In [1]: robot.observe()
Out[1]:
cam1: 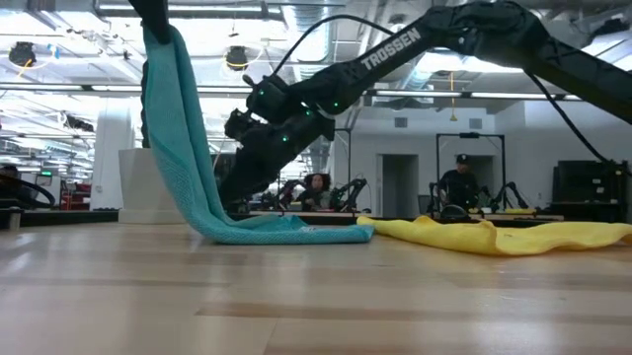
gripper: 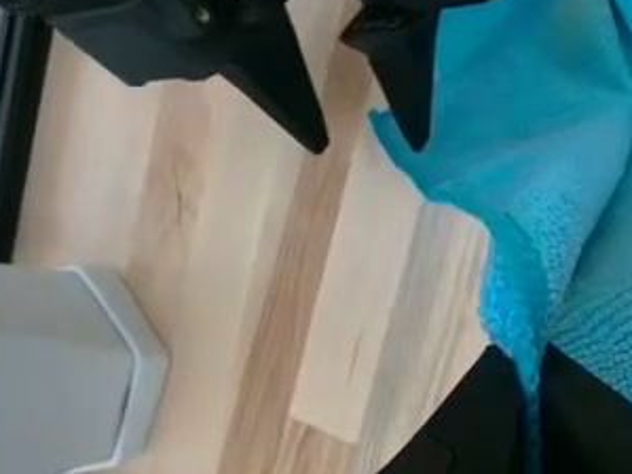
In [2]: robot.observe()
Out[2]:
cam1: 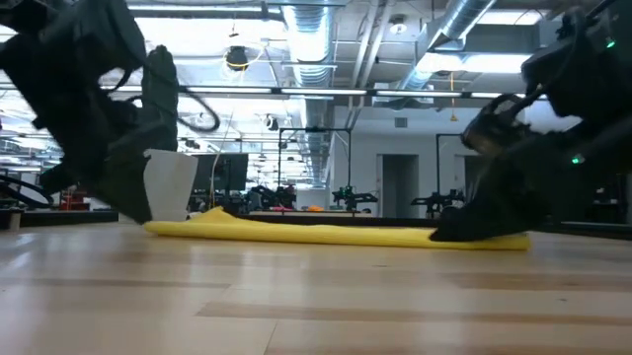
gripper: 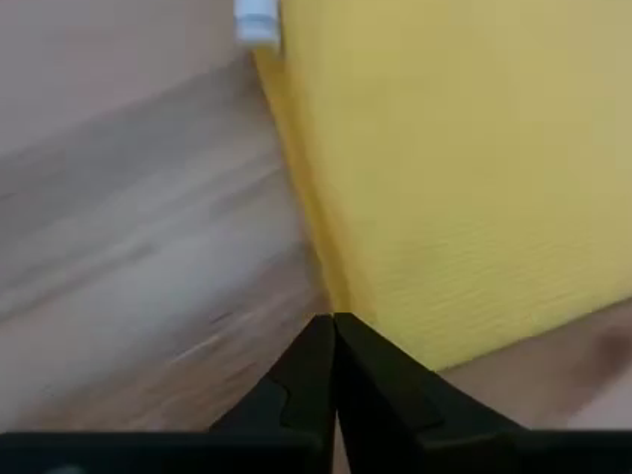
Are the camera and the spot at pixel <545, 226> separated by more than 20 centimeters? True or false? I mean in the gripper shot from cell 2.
False.
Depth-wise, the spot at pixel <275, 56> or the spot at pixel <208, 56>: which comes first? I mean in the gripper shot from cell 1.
spot at pixel <208, 56>
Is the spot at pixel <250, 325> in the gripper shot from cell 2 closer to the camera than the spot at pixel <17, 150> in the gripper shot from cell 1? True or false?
True.
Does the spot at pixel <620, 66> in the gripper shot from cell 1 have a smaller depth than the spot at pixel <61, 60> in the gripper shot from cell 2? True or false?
False.
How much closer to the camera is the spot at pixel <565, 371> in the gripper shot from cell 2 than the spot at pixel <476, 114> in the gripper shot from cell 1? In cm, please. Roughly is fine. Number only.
19
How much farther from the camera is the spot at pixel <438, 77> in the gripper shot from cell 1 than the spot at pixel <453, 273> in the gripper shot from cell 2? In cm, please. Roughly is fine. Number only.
21
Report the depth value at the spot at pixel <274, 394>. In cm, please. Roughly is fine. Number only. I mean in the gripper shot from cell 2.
7
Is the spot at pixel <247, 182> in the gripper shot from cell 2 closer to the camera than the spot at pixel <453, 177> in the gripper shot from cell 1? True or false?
True.
